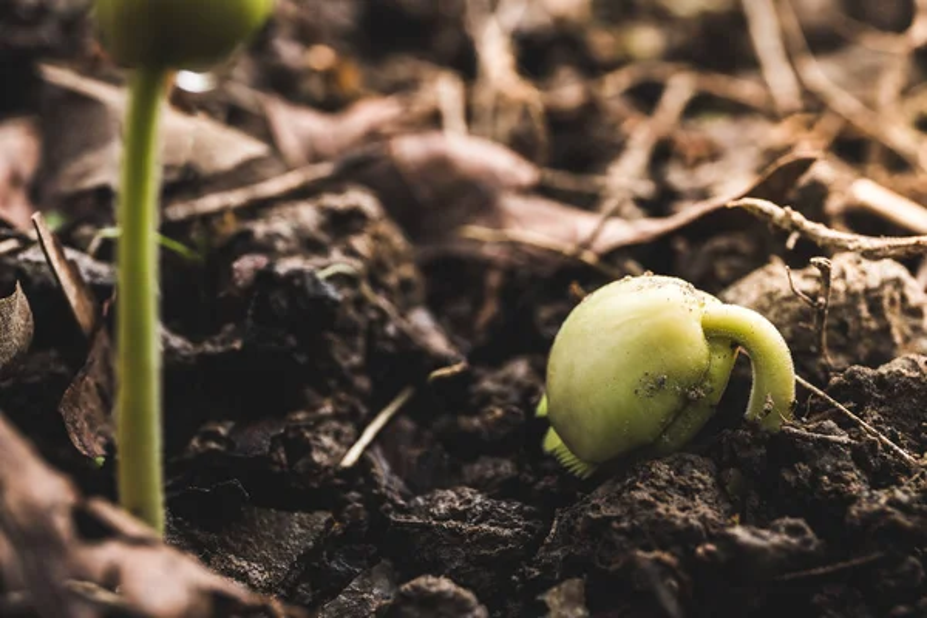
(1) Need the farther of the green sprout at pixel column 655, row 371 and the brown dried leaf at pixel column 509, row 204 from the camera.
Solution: The more distant is the brown dried leaf.
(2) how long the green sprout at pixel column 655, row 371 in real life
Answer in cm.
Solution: Estimated 2.0 cm.
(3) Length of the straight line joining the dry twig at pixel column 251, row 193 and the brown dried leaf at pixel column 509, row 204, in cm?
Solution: Roughly 3.0 cm in a straight line.
